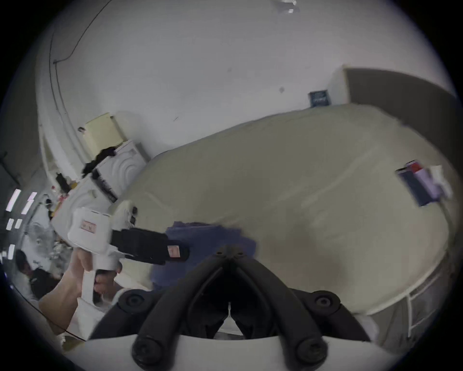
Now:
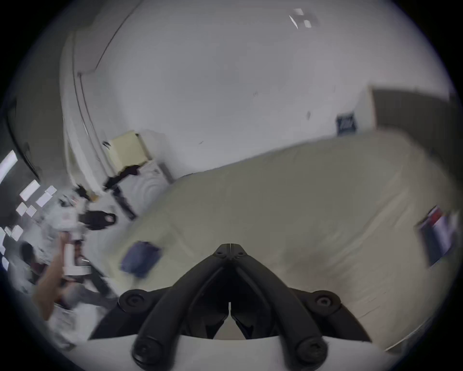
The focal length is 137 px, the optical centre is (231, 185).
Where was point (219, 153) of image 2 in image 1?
[196, 126]
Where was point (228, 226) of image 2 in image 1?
[207, 183]
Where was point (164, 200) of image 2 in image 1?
[142, 176]
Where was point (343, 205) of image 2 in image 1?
[323, 156]
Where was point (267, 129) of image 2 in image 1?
[244, 99]
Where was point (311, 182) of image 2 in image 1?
[289, 141]
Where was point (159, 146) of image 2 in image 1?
[134, 126]
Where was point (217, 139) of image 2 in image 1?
[193, 111]
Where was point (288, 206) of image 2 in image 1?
[267, 160]
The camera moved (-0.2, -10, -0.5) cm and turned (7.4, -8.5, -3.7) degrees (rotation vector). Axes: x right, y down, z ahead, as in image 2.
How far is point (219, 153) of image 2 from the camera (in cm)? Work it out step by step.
Same point in image 1: (196, 126)
Lens distortion: too large to triangulate
Depth ≈ 126.2 cm
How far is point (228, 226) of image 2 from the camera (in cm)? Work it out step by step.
Same point in image 1: (207, 183)
Lens distortion: small
With the camera's turn undone = (207, 183) rotated by (-7.4, 8.5, 3.7) degrees = (227, 200)
Parallax in y = 200 - 226 = -26 px
Pixels from centre = 200 - 185 = 15 px
Depth = (focal length × move down - pixels from centre × move ahead) / parallax = (137 × (-10) - 15 × (-0.5)) / (-26) = (-1370 - (-7.5)) / (-26) = -1362.5 / (-26) = 52.4 cm
